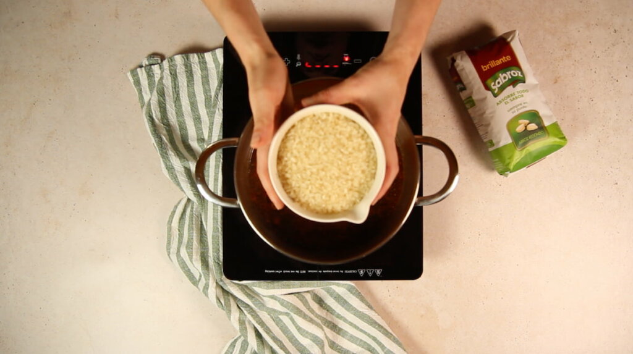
Does a 530 mm opening suffice to grasp the black glass cooktop surface at (235, 118) across its width?
1. Yes 2. No
1

Does a 300 mm opening suffice to grasp the white ceramic bowl at (368, 196) across its width?
1. Yes 2. No
1

Does a 50 mm opening suffice to grasp the rice package at (505, 104) across its width?
1. Yes 2. No
2

